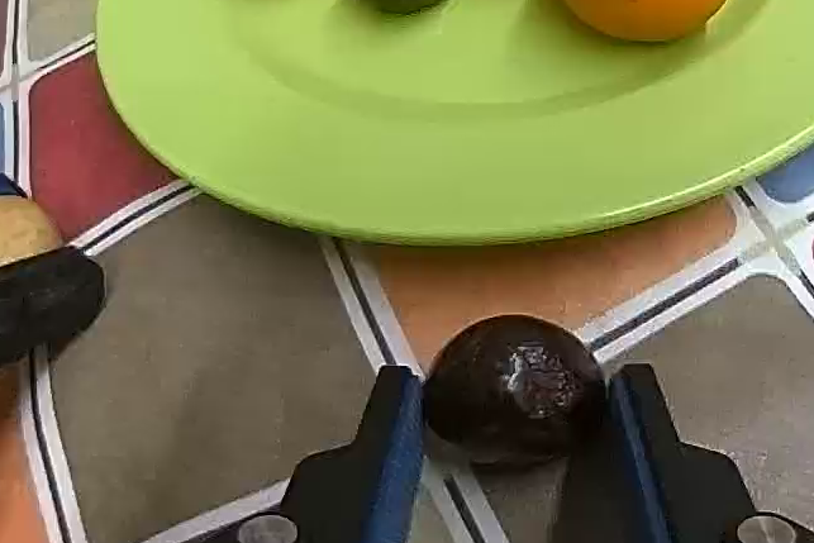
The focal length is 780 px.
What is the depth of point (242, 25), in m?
0.188
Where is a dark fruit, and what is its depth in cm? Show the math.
Position in the image: (513, 387)
Edges: (514, 315), (514, 465)
Apparent size = 465 − 315 = 150 px
Real size ≈ 2.4 cm
Depth = focal length × real size ÷ apparent size = 780 × 2.4 ÷ 150 = 12.5 cm
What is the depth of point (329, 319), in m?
0.146
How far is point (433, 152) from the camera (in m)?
0.150
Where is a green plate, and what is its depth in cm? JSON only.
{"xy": [477, 119], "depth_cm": 16.0}
